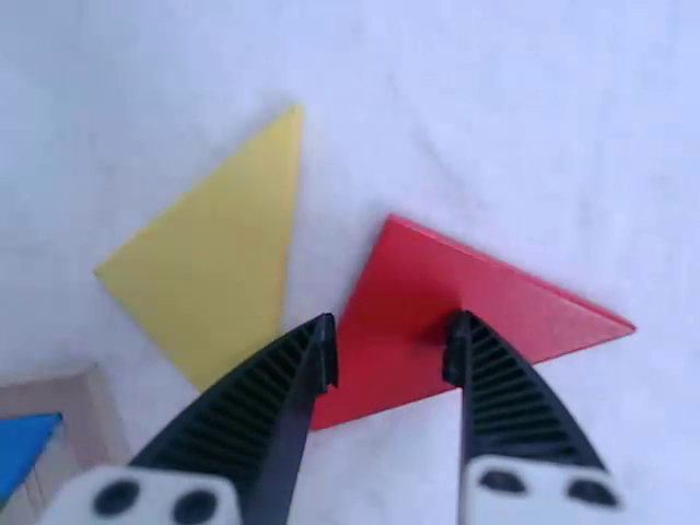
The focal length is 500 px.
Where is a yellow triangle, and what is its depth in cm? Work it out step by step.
Position in the image: (200, 273)
Opposite edges: (195, 187), (283, 294)
Size in the image = √((283 - 195)² + (294 - 187)²) = 139 px
Physical size ≈ 3.7 cm
Depth = focal length · physical size / size in the image = 500 · 3.7 / 139 = 13.3 cm
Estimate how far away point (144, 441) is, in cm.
15.1
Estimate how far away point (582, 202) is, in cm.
12.5
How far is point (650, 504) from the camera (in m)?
0.14
